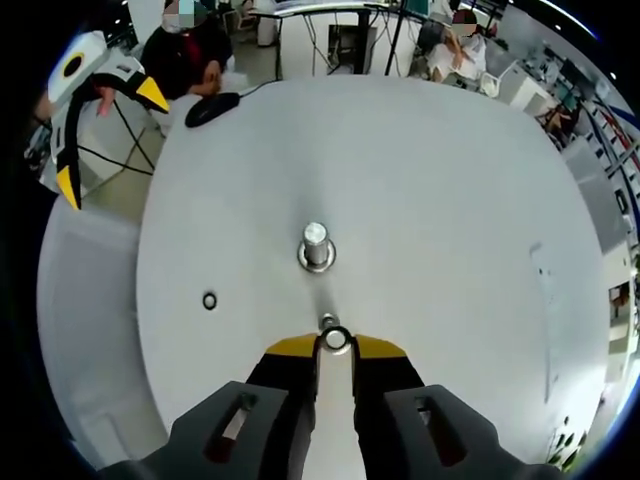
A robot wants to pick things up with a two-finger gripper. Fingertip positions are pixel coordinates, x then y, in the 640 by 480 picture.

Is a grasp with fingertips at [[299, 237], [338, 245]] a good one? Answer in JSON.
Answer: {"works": true}

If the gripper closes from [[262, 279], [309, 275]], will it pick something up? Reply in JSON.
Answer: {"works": false, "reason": "misses"}

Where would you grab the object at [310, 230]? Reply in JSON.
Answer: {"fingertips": [[293, 251], [340, 245]]}

